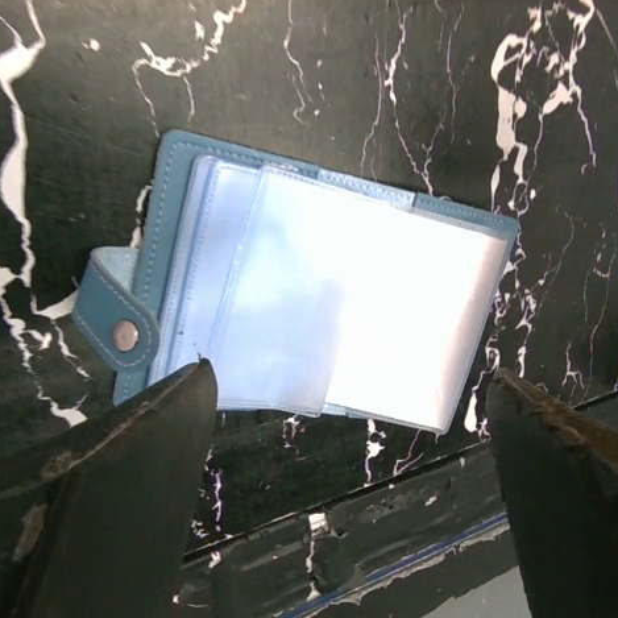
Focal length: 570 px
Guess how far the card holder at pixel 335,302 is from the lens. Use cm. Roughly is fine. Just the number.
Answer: 23
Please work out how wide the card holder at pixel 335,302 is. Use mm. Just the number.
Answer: 99
